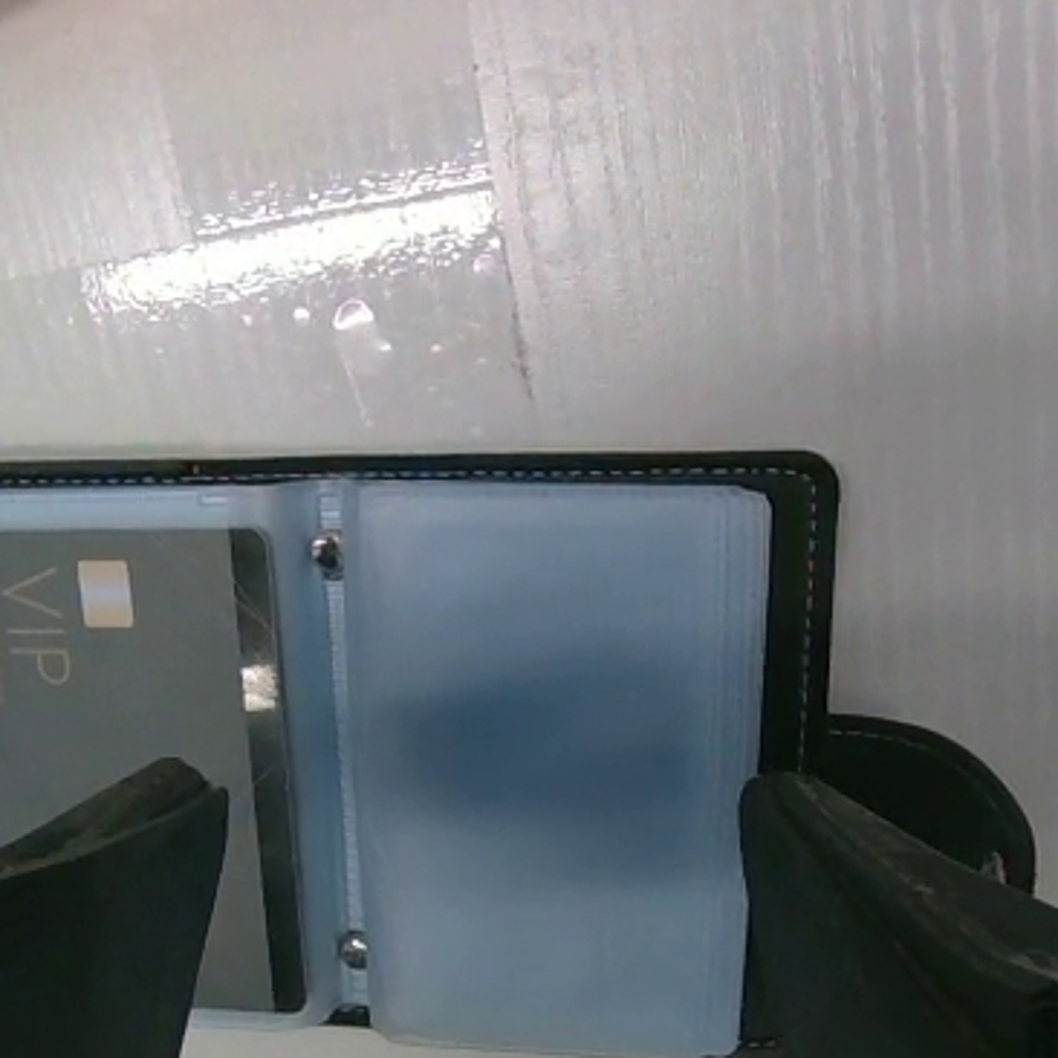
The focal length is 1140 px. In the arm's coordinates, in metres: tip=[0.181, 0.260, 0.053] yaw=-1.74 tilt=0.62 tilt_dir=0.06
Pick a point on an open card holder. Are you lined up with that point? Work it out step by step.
Open card holder: at (565, 724)
Spot straight below the gripper: (518, 714)
Gap right in the picture ~ 0.008 m
Gap up in the picture ~ -0.001 m
Picture right, in the arm's axes = (cos(yaw), sin(yaw)) = (cos(-1.74), sin(-1.74)) = (-0.168, -0.986)
Picture up, in the arm's axes = (-sin(yaw), cos(yaw)) = (0.986, -0.168)
Move = gap right * picture right + gap up * picture up = 0.008 * (-0.168, -0.986) + (-0.001) * (0.986, -0.168) = (-0.002, -0.008) m
Target = tip + move = (0.181, 0.260) + (-0.002, -0.008) = (0.179, 0.252) m
Length of the move = sqrt((-0.002)**2 + (-0.008)**2) = 0.008 m
Lined up (within 0.02 m)? 0.008 < 0.02, so yes
